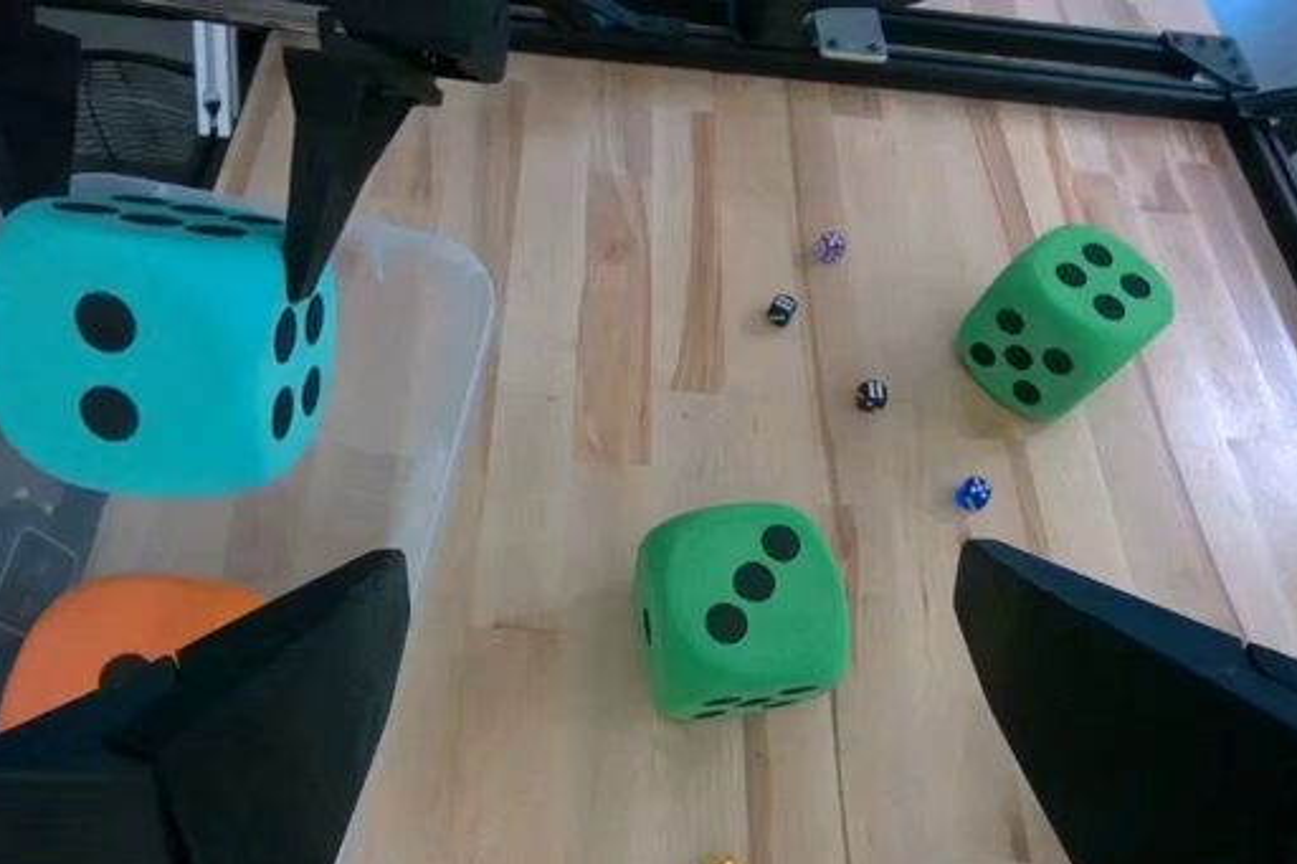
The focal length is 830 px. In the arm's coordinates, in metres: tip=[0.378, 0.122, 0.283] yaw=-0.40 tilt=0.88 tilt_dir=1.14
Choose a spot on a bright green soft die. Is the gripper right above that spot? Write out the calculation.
Bright green soft die: pixel (1075, 305)
Going straight down, the gripper lands at: (622, 824)
Gap right in the picture ≈ 0.231 m
Gap up in the picture ≈ 0.240 m
Picture right, in the arm's axes = (cos(yaw), sin(yaw)) = (cos(-0.40), sin(-0.40)) = (0.921, -0.389)
Picture up, in the arm's axes = (-sin(yaw), cos(yaw)) = (0.389, 0.921)
Move = gap right × picture right + gap up × picture up = 0.231 × (0.921, -0.389) + 0.240 × (0.389, 0.921) = (0.306, 0.131) m
Target = tip + move = (0.378, 0.122) + (0.306, 0.131) = (0.684, 0.253) m
Length of the move = √(0.306² + 0.131²) = 0.333 m
Lined up (within 0.02 m)? 0.333 ≥ 0.02, so no
